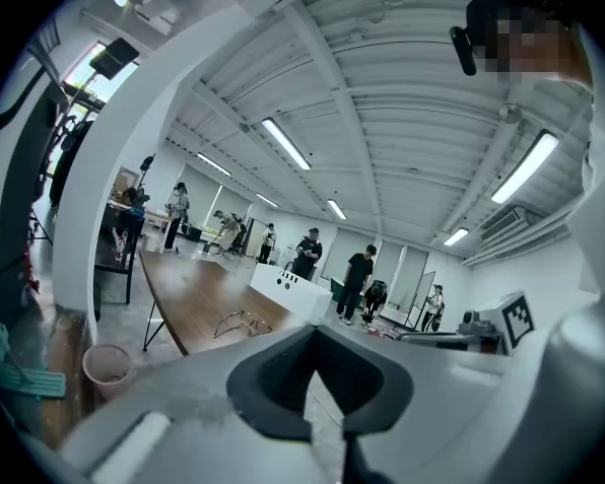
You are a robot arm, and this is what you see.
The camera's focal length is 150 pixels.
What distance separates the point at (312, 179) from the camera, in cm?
about 363.4 cm
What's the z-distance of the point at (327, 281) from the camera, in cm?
about 483.5 cm
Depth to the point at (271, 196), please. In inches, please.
about 196.3 in
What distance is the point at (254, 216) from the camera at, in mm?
about 5140 mm
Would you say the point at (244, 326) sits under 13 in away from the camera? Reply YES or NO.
NO
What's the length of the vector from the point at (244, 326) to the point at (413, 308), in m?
about 4.528 m
